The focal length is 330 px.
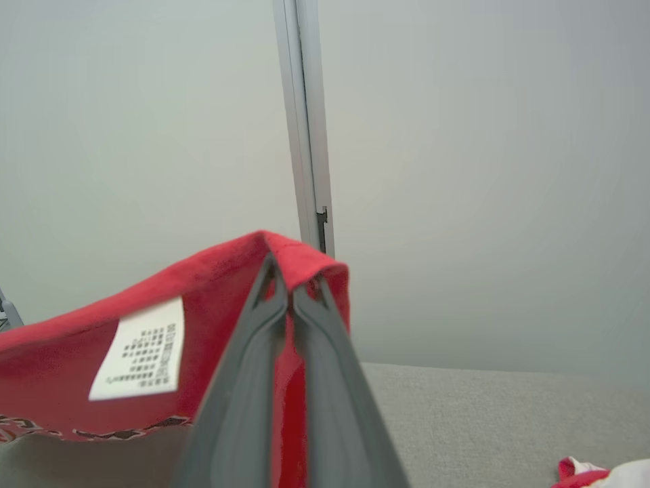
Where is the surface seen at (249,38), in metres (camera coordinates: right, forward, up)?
(-0.128, 0.543, 0.348)

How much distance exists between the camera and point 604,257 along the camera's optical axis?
0.59m

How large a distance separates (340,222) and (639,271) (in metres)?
0.51

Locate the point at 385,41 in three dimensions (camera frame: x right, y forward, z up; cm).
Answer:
(9.3, 51.5, 31.4)

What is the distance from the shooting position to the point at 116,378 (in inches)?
3.57

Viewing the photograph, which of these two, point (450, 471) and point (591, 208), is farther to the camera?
point (591, 208)

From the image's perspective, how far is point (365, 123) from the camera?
0.57m

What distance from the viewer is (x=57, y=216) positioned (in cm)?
77.4

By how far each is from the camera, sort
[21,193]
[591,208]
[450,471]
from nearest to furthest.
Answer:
[450,471], [591,208], [21,193]

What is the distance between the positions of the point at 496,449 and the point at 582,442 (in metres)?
0.09

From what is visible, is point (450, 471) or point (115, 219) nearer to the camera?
point (450, 471)

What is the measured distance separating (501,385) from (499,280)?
26.5 centimetres

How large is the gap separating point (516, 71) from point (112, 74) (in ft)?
2.34

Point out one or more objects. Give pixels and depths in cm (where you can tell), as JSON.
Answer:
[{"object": "label", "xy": [141, 349], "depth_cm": 9.7}, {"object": "red cloth", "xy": [46, 367]}]

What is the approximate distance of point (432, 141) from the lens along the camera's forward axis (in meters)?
0.56

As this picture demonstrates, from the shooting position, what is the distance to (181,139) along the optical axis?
635 millimetres

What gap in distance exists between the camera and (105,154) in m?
0.68

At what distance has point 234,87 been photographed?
1.898 feet
